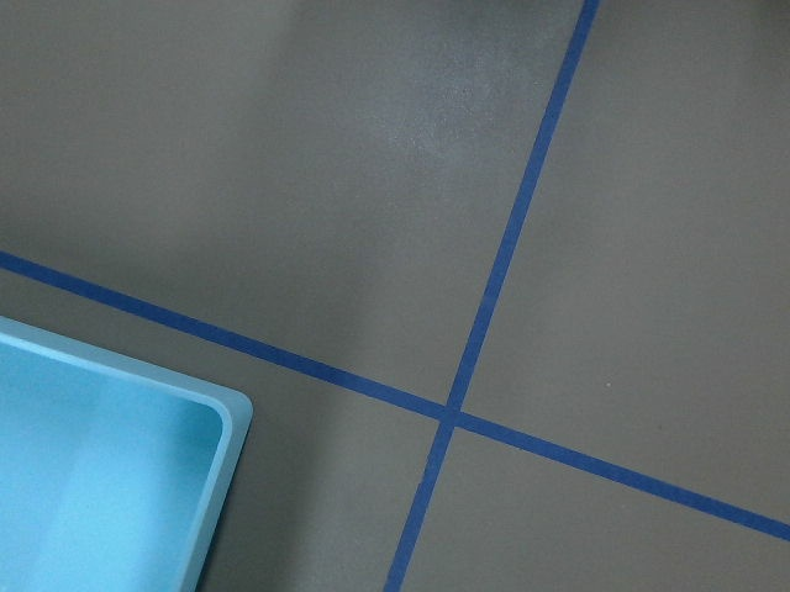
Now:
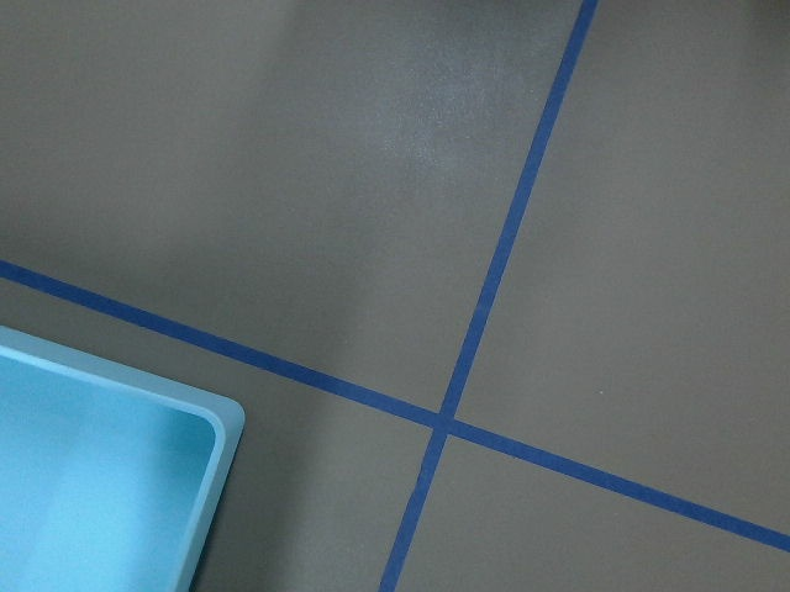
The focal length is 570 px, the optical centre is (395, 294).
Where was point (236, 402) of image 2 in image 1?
[243, 393]
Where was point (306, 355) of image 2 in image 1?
[313, 348]
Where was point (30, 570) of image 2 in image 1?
[40, 561]
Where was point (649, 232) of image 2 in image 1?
[655, 223]
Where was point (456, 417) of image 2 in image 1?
[463, 409]
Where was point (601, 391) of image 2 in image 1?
[608, 383]
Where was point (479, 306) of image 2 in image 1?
[485, 298]
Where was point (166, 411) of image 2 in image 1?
[174, 401]
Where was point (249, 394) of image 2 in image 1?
[257, 386]
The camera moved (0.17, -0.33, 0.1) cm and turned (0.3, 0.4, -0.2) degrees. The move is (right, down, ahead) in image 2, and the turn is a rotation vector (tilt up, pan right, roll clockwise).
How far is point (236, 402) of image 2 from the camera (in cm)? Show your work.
Same point in image 1: (243, 393)
Lens distortion: small
With the camera's turn undone = (243, 393) rotated by (-0.3, -0.4, 0.2) degrees = (238, 396)
Disparity in y = 396 - 402 = -6 px, too small to triangulate
Depth by eye ~ 35.6 cm
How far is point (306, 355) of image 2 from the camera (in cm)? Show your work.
Same point in image 1: (313, 348)
Lens distortion: small
With the camera's turn undone = (313, 348) rotated by (-0.3, -0.4, 0.2) degrees = (309, 351)
Disparity in y = 351 - 355 = -4 px, too small to triangulate
Depth by eye ~ 36.5 cm
